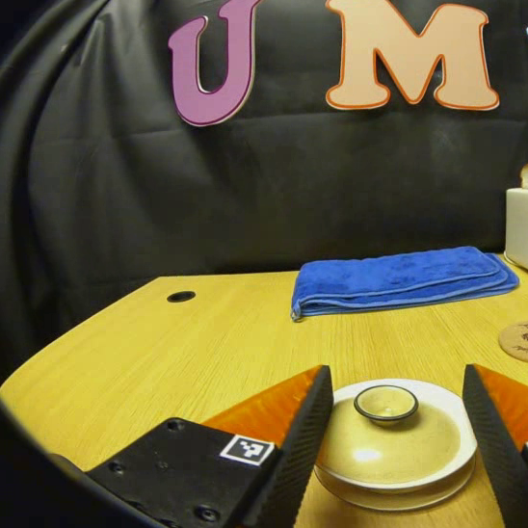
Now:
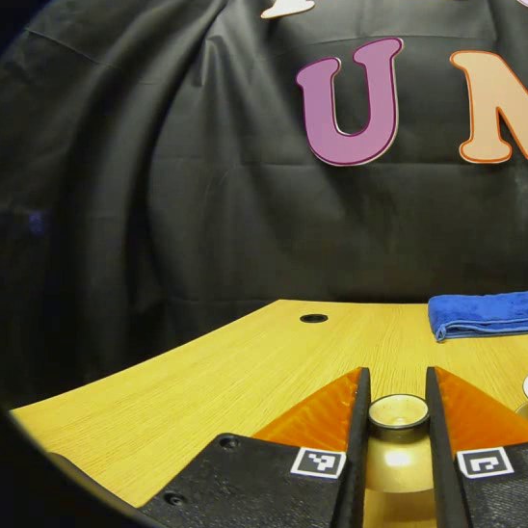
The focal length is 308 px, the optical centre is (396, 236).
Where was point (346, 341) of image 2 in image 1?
[198, 325]
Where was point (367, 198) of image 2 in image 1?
[231, 158]
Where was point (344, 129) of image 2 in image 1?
[206, 87]
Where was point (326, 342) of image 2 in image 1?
[178, 327]
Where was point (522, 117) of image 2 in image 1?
[405, 58]
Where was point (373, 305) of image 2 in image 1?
[246, 278]
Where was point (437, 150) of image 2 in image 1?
[303, 99]
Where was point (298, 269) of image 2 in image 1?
[171, 243]
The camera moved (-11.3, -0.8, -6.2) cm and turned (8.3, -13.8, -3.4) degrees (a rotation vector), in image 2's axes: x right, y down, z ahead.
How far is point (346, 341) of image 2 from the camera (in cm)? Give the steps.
In image 1: (198, 325)
Lens distortion: too large to triangulate
Depth ~ 43.4 cm
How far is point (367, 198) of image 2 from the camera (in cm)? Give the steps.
In image 1: (231, 158)
Lens distortion: too large to triangulate
Depth ~ 65.5 cm
